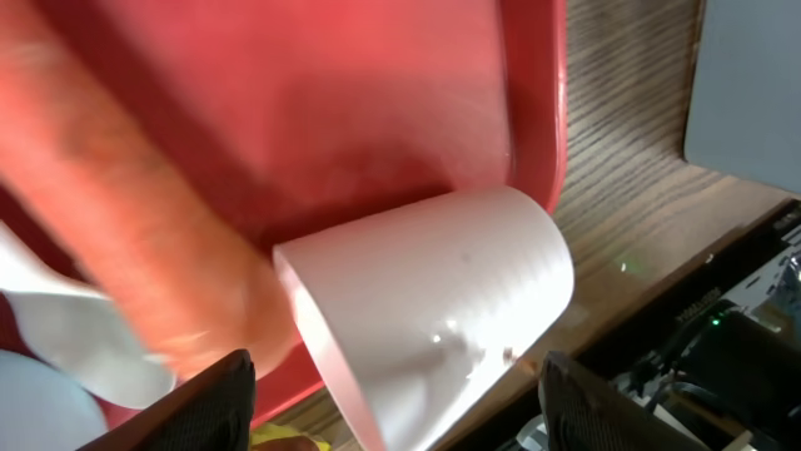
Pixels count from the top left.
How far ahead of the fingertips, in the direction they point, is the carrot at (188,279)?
0.6 inches.
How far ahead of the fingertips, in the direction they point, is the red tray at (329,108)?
2.4 inches.
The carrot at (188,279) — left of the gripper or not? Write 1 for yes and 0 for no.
1
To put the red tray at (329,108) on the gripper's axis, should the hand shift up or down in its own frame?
Up.
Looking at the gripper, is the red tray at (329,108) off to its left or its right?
Left.
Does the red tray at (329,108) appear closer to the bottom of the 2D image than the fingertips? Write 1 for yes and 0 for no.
0.
